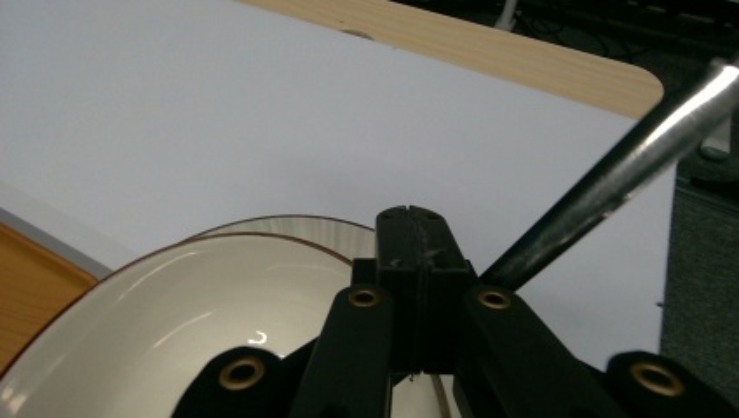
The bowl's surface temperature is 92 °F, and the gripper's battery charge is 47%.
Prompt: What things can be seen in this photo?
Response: A black gripper, a cream bowl with a dark rim, a plate-like dish behind it, a shiny metal rod-like object, and a white surface with wood at its edges are in view.

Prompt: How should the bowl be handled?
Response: Gently by the rim, without squeezing hard

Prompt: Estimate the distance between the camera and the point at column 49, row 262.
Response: ~18.3 cm

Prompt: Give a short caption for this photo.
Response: Black gripper over a cream bowl

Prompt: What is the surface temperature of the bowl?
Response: The bowl's surface temperature is 92 °F.

